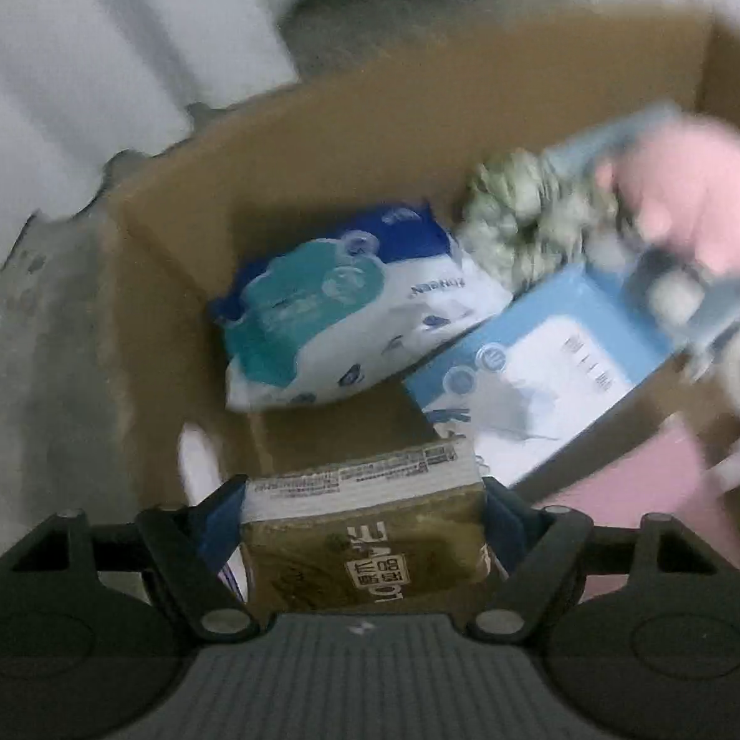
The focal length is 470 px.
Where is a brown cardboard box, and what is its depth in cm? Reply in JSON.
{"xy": [169, 255], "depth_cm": 23.5}
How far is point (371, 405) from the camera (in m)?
0.250
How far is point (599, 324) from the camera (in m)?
0.229
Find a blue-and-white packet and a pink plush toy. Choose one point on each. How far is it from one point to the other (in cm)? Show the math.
Blue-and-white packet: at (349, 304), depth ≈ 23.5 cm
Pink plush toy: at (711, 201), depth ≈ 18.2 cm
Difference across the image ≈ 20.0 cm
Depth difference = 23.5 − 18.2 = 5.3 cm
Distance = √(difference across the image² + depth difference²) = √(20.0² + 5.3²) = 20.7 cm
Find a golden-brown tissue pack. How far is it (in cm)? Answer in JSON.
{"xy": [365, 541], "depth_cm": 11.5}
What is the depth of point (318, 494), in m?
0.121
